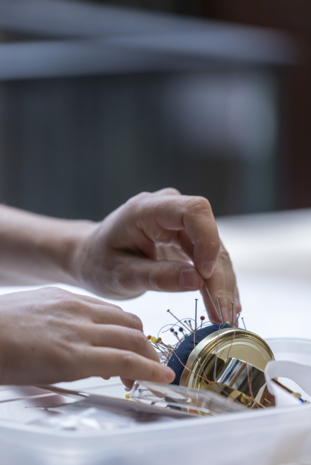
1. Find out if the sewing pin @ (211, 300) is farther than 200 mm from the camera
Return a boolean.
True
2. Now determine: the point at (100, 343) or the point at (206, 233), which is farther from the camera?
point at (206, 233)
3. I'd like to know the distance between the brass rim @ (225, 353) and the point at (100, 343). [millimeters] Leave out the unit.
65
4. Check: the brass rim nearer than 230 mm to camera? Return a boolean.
False
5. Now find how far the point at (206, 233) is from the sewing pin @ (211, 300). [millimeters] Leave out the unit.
43
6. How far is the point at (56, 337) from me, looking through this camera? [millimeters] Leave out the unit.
317
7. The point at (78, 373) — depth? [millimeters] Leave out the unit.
314
